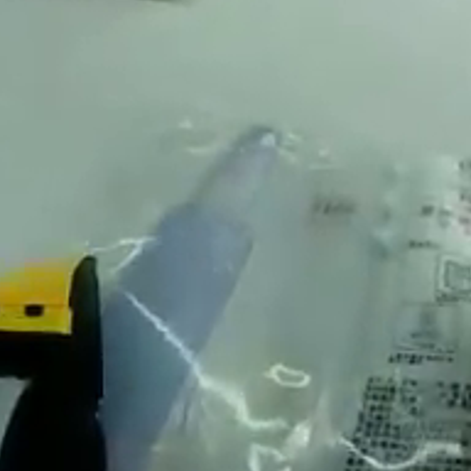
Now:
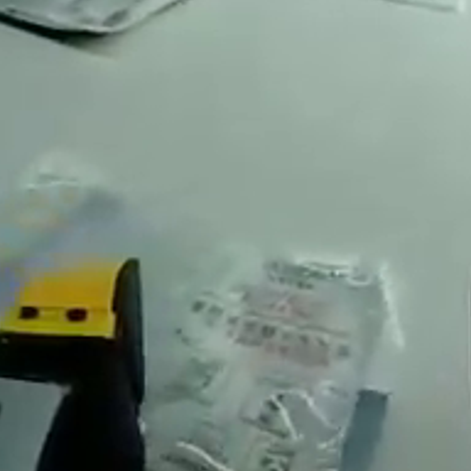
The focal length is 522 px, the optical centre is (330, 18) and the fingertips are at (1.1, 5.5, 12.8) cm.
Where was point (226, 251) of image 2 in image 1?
[424, 158]
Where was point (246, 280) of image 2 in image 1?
[455, 183]
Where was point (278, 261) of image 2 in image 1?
out of view
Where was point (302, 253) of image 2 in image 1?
out of view
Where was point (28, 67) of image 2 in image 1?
[100, 25]
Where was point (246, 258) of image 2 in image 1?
[443, 163]
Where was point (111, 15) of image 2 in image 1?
out of view
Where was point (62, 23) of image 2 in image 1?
out of view
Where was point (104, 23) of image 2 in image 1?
out of view
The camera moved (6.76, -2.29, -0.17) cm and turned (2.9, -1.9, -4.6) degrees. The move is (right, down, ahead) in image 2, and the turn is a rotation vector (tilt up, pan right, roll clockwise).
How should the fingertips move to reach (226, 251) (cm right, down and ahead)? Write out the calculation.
In image 1: (424, 158)
Lens distortion: noticeable, but triangulation still works here
Without the rotation = (424, 158) rotated by (-2.9, 1.9, 4.6) degrees = (431, 196)
Shift in x = 431 − 226 = 205 px
Pixels from centre = 431 − 330 = 101 px
Depth = (focal length × move right − pixels from centre × move ahead) / shift = (522 × 6.76 − 101 × (-0.17)) / 205 = (3528.72 − (-17.17)) / 205 = 3545.89 / 205 = 17.3 cm
Right of the camera ≈ -3.8 cm
Down from the camera ≈ 8.4 cm
From the fingertips = (right, down, depth) − fingertips = (-3.8, 8.4, 17.3) − (1.1, 5.5, 12.8) = (-4.9, 2.9, 4.5) cm
If I closed now, would that point be between the fingertips? no
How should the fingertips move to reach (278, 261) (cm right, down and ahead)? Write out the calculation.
In image 1: out of view, so can't triangulate
Estimated depth ≈ 16.5 cm
Right of the camera ≈ -1.8 cm
Down from the camera ≈ 8.4 cm
From the fingertips = (right, down, depth) − fingertips = (-1.8, 8.4, 16.5) − (1.1, 5.5, 12.8) = (-2.9, 2.9, 3.7) cm
If I closed now, would that point be between the fingertips? no
